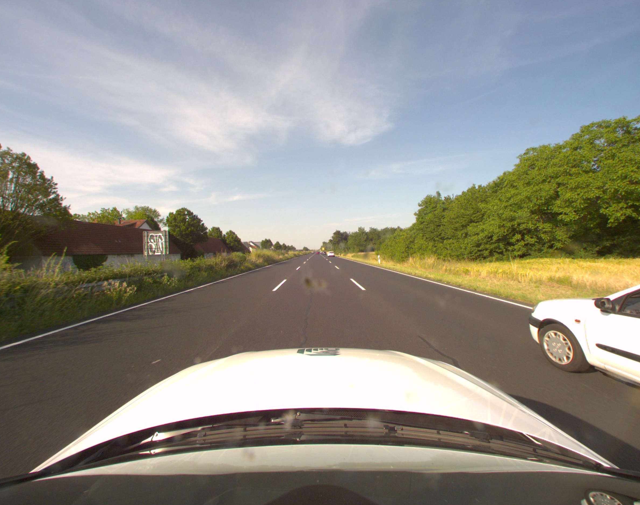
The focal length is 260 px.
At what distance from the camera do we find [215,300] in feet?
27.2

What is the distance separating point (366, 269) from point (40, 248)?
30.0 meters

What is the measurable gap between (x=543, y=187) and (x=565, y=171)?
5.17ft

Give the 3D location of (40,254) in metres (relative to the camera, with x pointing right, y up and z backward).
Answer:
(-25.99, -0.20, -23.72)

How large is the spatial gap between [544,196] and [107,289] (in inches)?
1065

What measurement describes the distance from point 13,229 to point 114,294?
24279mm

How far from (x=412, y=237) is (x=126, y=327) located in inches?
1479

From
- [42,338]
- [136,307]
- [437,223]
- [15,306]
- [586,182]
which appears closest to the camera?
[42,338]

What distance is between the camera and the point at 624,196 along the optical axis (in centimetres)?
1802

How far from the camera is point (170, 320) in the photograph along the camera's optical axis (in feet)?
19.4

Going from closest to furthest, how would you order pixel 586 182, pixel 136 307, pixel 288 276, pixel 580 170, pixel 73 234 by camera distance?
pixel 136 307, pixel 288 276, pixel 586 182, pixel 580 170, pixel 73 234

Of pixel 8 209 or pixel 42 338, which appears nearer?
pixel 42 338

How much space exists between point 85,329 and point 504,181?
124ft

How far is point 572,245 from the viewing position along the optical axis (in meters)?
23.0

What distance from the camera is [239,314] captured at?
6.38 metres

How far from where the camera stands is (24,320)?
5356mm

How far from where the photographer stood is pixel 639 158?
16.1m

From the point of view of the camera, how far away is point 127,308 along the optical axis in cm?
733

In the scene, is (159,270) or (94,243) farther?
(94,243)

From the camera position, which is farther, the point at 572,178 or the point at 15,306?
the point at 572,178

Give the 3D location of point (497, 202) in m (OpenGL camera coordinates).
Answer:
(17.96, 4.99, -26.67)

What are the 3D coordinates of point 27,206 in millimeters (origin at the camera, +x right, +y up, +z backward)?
(-24146, 3755, -20987)

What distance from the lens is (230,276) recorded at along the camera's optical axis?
16.9m
